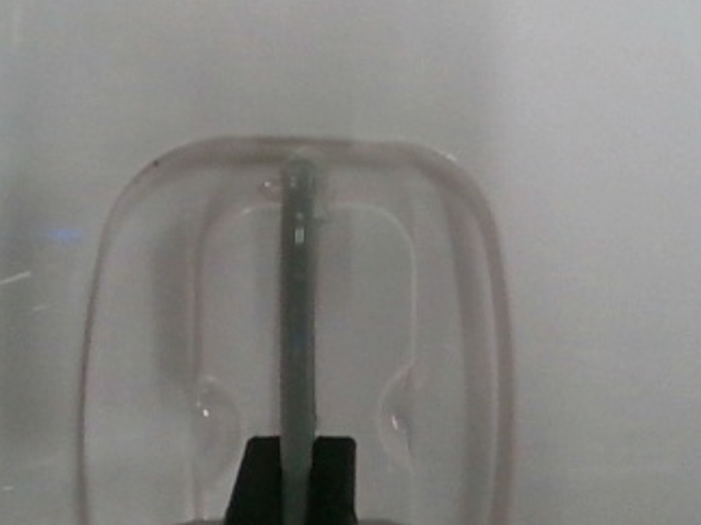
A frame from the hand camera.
Q1. Estimate, in the real 3D scene, the distance from the spot at pixel (150, 521) to the spot at pixel (461, 519).
A1. 2.9 inches

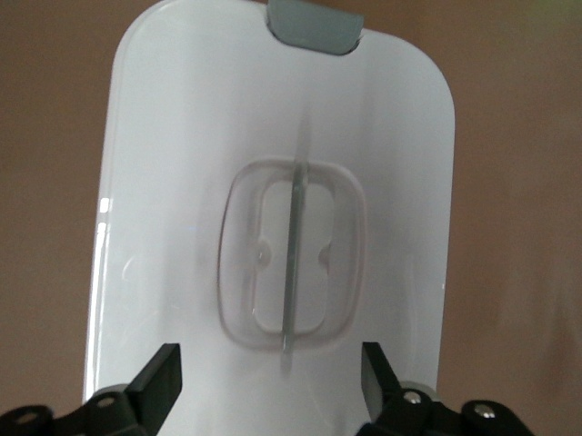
Q2. Estimate, in the real 3D scene, the distance from the spot at pixel (468, 168) to the spot at pixel (283, 417).
A2. 13.4 inches

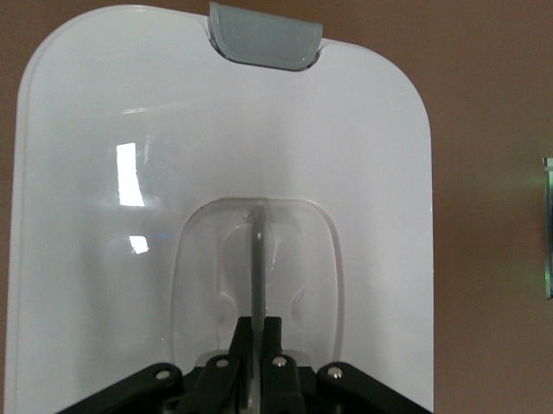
Q3. Estimate, in the real 3D scene, the distance from the spot at pixel (401, 259) to the spot at pixel (366, 60).
A3. 5.2 inches

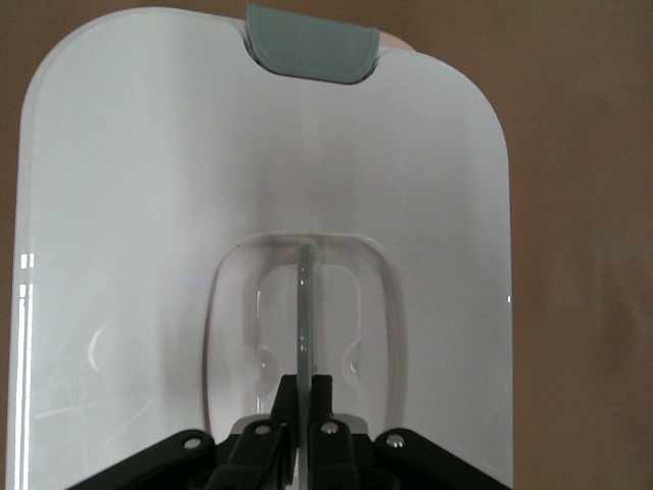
Q4. Estimate, in the real 3D scene, the distance from the spot at pixel (348, 35) to the spot at pixel (82, 66).
A4. 4.9 inches

